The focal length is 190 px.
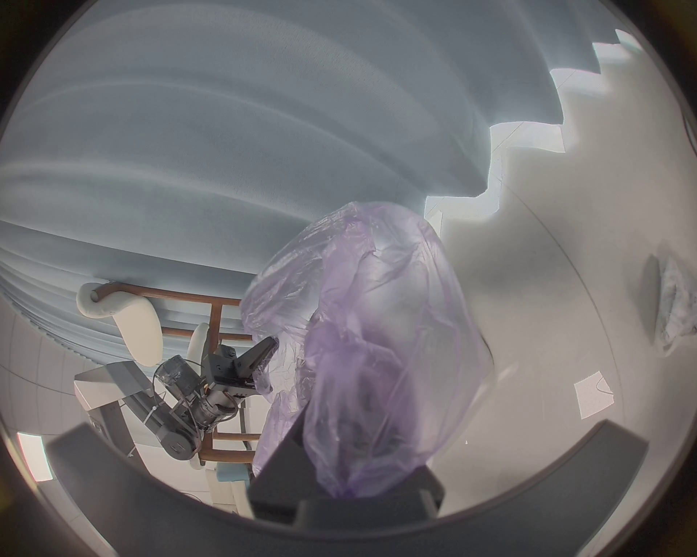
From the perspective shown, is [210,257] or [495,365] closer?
[495,365]

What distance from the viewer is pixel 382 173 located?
0.920 feet

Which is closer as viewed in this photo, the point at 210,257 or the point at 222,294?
the point at 210,257

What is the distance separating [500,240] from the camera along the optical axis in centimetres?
25.6

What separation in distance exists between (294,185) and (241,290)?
0.353 metres

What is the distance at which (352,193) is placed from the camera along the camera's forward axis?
25.9cm

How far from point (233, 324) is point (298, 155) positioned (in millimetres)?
650

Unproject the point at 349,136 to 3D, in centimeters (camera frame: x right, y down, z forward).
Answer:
(0.3, -20.1, 22.5)

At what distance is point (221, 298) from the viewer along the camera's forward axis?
17.05 inches

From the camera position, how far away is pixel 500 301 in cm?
24.6

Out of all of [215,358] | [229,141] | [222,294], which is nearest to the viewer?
[229,141]

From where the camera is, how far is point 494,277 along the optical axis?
0.259m

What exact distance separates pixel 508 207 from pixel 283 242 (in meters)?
0.432

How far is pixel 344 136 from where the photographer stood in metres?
0.226

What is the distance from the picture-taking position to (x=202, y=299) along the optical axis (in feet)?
1.344

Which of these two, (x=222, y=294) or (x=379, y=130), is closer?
(x=379, y=130)

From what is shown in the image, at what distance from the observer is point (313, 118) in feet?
0.652

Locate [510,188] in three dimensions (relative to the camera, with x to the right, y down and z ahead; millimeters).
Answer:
(281, -157, 241)

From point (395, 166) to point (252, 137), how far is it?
0.216 metres

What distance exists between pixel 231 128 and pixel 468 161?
31.1 centimetres

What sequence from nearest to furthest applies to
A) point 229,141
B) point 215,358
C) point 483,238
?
point 229,141 < point 215,358 < point 483,238

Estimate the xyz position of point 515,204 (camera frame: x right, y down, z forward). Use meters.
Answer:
(0.279, -0.124, 0.234)

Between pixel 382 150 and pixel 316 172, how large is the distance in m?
0.107
